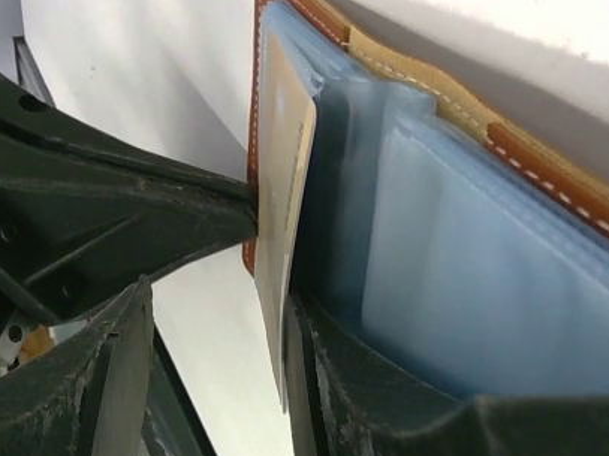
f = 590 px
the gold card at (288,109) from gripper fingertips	52 millimetres
